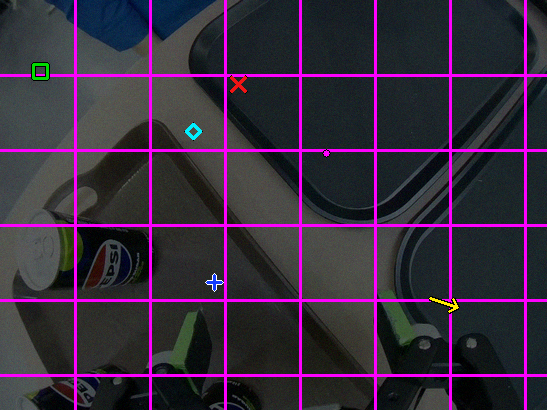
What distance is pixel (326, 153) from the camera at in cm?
24.7
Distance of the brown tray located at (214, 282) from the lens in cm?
24.7
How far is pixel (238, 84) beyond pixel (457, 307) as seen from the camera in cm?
5.8
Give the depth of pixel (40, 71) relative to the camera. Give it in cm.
127.8
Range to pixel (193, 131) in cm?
27.2
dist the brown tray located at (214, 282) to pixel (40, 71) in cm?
184.5
